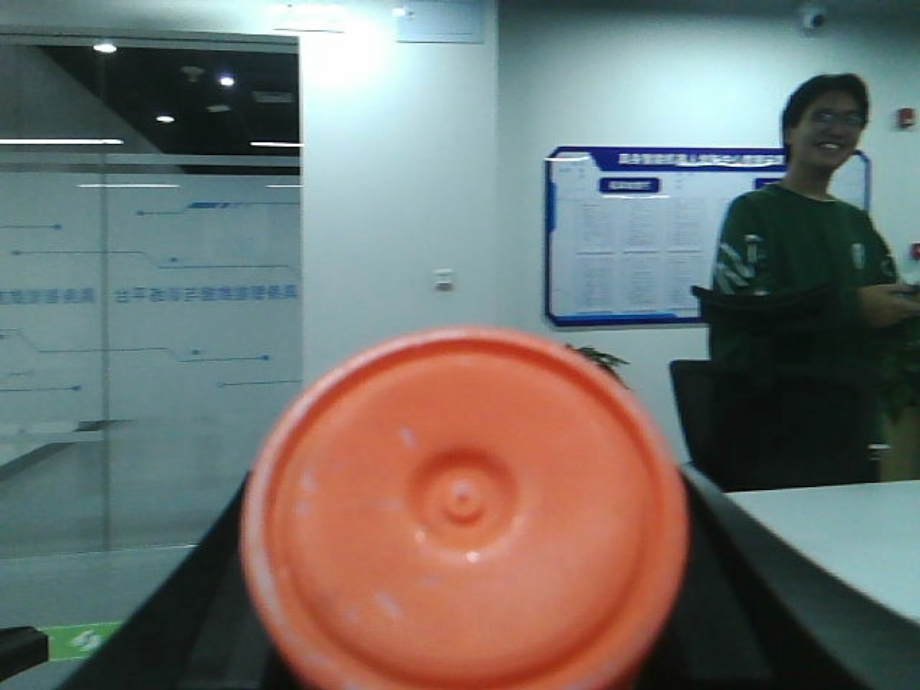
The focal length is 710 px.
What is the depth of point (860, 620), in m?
0.07
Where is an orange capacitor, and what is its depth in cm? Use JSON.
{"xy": [465, 511], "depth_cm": 8.3}
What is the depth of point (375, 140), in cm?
319.1
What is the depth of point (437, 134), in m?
3.19
